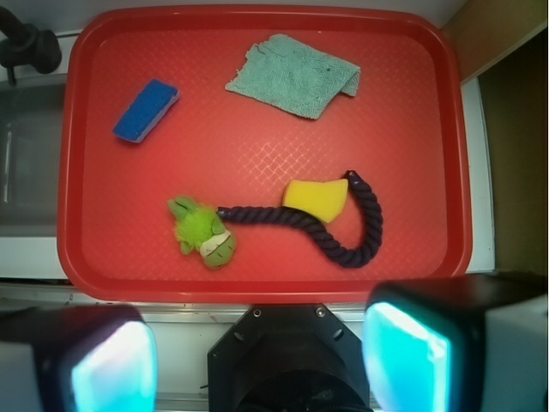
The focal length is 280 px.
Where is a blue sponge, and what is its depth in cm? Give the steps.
Position in the image: (147, 110)
Endpoints: (122, 139), (167, 85)
Span in the image = √((167 − 122)² + (139 − 85)²) = 70 px
Physical span ≈ 6.8 cm
Distance from the camera = focal length × physical span ÷ span in the image = 280 × 6.8 ÷ 70 = 27.2 cm
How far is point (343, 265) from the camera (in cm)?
26.9
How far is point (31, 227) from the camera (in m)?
0.282
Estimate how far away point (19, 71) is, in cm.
29.8
